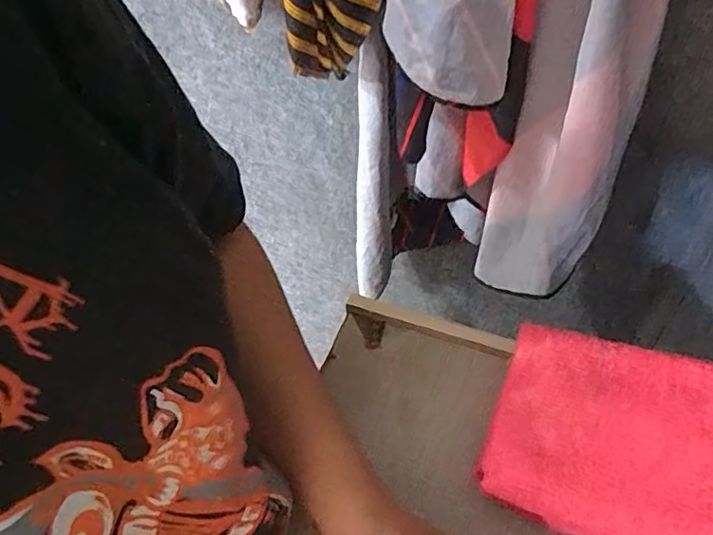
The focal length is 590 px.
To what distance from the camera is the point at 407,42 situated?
0.371 meters

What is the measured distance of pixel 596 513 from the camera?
13.74 inches

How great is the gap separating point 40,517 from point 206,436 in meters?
0.073

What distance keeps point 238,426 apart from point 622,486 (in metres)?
0.237

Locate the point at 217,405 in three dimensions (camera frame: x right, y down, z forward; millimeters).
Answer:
(-61, 61, 260)

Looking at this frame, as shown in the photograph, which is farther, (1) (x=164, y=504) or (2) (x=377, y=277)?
(2) (x=377, y=277)

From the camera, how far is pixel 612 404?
0.379 meters

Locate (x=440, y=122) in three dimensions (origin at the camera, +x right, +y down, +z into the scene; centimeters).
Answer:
(7.1, -12.2, 50.4)

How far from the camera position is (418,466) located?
42.8 cm

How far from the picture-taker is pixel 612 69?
377mm

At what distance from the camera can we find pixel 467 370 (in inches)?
18.34

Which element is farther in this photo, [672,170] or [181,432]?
[672,170]

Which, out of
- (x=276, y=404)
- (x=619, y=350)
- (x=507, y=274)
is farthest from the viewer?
(x=507, y=274)

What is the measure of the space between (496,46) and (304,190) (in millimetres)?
444

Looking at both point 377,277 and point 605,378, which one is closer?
point 605,378

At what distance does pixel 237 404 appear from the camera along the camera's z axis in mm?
275

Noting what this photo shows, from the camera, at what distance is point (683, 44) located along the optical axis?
488mm

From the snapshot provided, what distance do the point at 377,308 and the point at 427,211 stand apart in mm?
223

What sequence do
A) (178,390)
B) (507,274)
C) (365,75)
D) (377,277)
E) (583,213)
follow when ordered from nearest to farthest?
(178,390), (583,213), (365,75), (507,274), (377,277)

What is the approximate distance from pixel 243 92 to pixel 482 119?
1.058ft

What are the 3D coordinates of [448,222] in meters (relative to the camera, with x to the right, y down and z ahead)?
(0.107, -0.051, 0.688)

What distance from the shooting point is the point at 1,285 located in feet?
0.605

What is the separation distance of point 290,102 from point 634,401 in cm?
47.3
